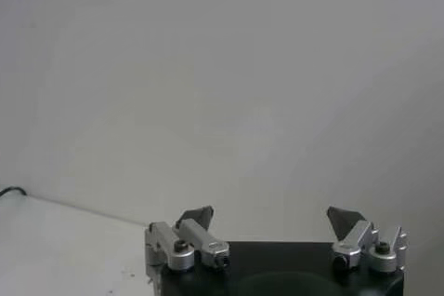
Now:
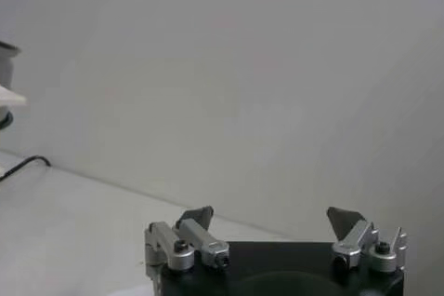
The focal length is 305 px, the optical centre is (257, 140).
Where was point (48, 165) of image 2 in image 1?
[25, 194]
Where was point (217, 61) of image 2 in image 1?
[186, 91]
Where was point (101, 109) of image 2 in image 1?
[76, 138]
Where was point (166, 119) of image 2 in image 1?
[139, 146]
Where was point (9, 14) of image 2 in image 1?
out of view
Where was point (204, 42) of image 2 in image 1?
[173, 73]
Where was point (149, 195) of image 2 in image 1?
[125, 219]
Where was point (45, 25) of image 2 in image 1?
[19, 60]
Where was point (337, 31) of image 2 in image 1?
[297, 60]
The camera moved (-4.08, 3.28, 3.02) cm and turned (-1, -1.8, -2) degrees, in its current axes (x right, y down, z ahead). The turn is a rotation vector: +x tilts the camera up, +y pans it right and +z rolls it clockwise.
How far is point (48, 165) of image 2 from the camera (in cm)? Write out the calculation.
Match in image 1: (25, 194)
Lens distortion: small
With the camera's turn undone = (25, 194) rotated by (1, 1.8, 2) degrees = (39, 180)
Shift in y = 180 - 165 = 15 px
Pixels from centre = 180 - 140 = 40 px
Depth = (focal length * move down - pixels from centre * move ahead) / shift = (305 * 3.28 - 40 * 3.02) / 15 = (1000.4 - 120.8) / 15 = 879.6 / 15 = 58.6 cm
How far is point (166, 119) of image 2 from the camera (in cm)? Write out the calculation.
Match in image 1: (139, 146)
Lens distortion: small
With the camera's turn undone = (139, 146) rotated by (1, 1.8, 2) degrees = (150, 137)
Shift in y = 137 - 119 = 18 px
Pixels from centre = 137 - 140 = -3 px
Depth = (focal length * move down - pixels from centre * move ahead) / shift = (305 * 3.28 - (-3) * 3.02) / 18 = (1000.4 - (-9.06)) / 18 = 1009.46 / 18 = 56.1 cm
